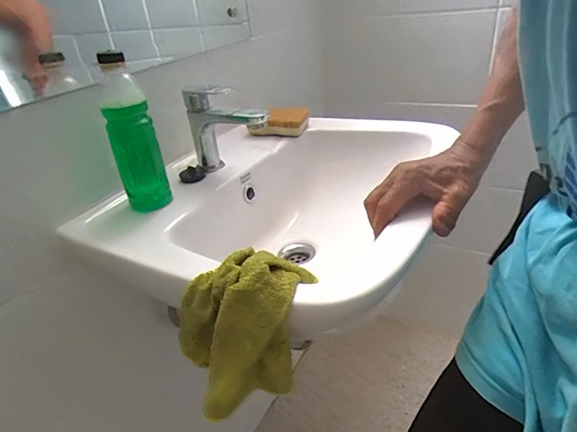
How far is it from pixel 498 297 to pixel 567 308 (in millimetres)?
90

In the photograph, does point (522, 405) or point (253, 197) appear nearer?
point (522, 405)

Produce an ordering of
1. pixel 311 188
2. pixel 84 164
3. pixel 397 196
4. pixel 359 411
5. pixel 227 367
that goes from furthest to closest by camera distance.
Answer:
pixel 359 411 → pixel 311 188 → pixel 84 164 → pixel 397 196 → pixel 227 367

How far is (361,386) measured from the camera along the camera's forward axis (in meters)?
1.120

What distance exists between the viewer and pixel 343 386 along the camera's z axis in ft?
3.667

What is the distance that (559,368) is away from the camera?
34.4 centimetres

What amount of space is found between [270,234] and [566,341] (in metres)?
0.432

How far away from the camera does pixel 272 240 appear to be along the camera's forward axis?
0.662 m

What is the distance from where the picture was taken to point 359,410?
1.073m

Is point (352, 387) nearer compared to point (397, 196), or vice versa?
point (397, 196)

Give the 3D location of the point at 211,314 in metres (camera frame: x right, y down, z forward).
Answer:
(-0.070, 0.089, 0.363)

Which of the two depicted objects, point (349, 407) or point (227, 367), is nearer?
point (227, 367)

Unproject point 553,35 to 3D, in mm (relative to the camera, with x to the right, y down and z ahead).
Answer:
(147, -100, 222)

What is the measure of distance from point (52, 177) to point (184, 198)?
22.3 centimetres

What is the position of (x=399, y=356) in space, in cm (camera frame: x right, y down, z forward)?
(32.3, 40.9, 116.8)

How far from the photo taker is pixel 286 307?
328 millimetres

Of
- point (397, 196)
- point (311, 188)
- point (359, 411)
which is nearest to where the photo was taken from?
point (397, 196)

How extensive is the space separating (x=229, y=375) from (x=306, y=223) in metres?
0.377

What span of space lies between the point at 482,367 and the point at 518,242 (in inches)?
5.04

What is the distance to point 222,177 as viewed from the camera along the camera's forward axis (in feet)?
1.986

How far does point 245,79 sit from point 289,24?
0.197m

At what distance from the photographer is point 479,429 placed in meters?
0.449

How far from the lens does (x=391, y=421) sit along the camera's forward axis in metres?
1.052
